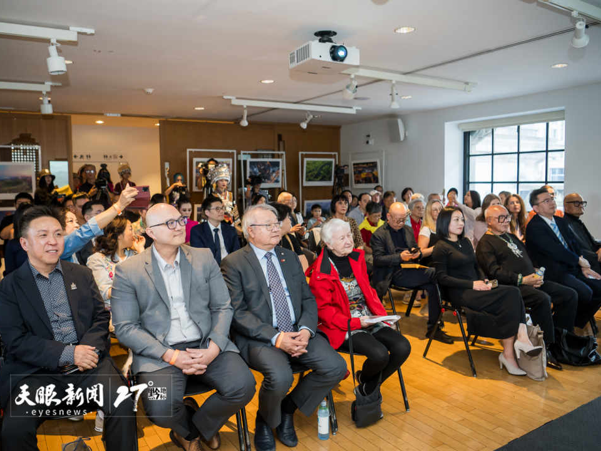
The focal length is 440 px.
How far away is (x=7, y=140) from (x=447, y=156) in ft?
29.9

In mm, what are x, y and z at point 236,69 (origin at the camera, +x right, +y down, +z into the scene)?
(-839, -2044, 5767)

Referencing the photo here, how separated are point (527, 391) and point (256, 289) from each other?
2221 mm

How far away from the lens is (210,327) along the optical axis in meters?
2.54

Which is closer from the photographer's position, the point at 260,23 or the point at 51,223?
the point at 51,223

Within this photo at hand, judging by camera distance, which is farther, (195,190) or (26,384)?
(195,190)

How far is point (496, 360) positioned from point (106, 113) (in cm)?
876

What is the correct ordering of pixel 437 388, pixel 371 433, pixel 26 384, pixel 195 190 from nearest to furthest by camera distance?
pixel 26 384 < pixel 371 433 < pixel 437 388 < pixel 195 190

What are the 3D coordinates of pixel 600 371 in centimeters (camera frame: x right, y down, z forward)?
(246, 120, 358)

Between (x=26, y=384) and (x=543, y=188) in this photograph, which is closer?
(x=26, y=384)

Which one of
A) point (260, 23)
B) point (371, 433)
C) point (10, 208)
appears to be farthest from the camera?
point (10, 208)

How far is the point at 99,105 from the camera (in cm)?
838

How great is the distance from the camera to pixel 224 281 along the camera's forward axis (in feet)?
8.69

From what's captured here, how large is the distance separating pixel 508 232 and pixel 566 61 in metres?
2.91

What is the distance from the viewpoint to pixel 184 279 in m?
2.51

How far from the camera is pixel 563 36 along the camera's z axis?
180 inches

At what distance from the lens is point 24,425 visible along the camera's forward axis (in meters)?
2.04

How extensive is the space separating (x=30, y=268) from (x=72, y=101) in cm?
661

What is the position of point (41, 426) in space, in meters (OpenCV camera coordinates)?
(-1.67, 1.30, 2.86)

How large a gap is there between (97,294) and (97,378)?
486mm

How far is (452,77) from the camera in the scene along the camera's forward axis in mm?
6470

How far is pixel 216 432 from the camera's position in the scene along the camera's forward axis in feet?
8.35

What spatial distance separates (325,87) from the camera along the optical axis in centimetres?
692
